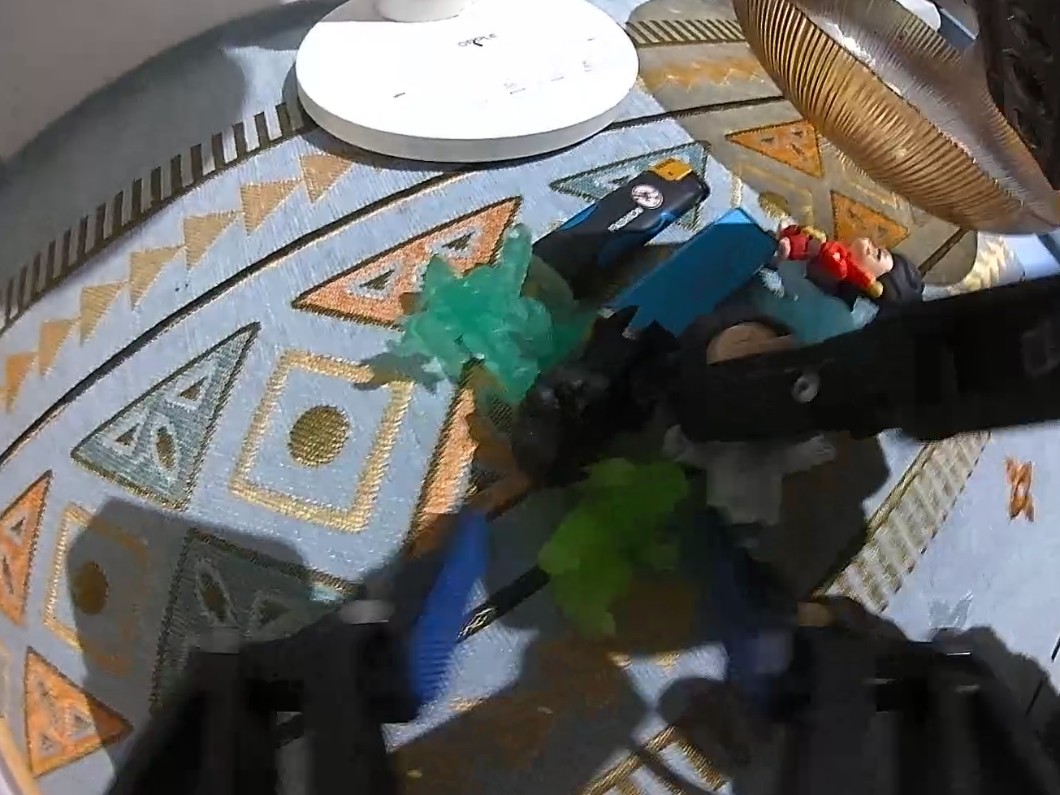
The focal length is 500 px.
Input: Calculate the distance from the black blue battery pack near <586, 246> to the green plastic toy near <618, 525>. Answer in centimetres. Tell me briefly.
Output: ~8.6 cm
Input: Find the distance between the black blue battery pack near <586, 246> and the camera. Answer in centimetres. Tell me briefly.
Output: Its depth is about 15.6 cm.
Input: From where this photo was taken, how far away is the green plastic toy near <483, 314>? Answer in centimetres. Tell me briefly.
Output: The green plastic toy near <483, 314> sits about 13.4 cm away.
